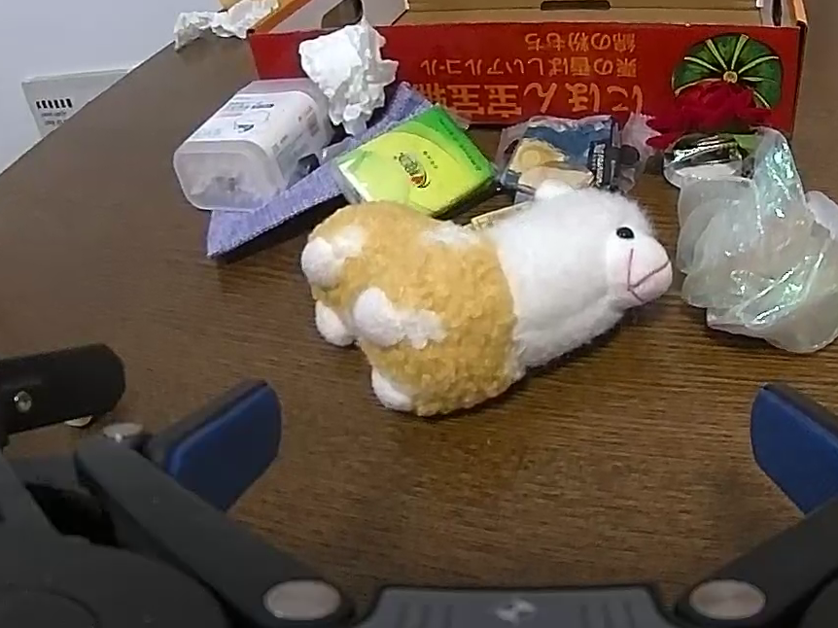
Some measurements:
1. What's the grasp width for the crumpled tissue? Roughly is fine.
39 mm
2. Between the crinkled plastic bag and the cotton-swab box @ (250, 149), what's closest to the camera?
The crinkled plastic bag
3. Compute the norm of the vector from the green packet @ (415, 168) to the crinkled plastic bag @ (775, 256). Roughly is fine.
180 mm
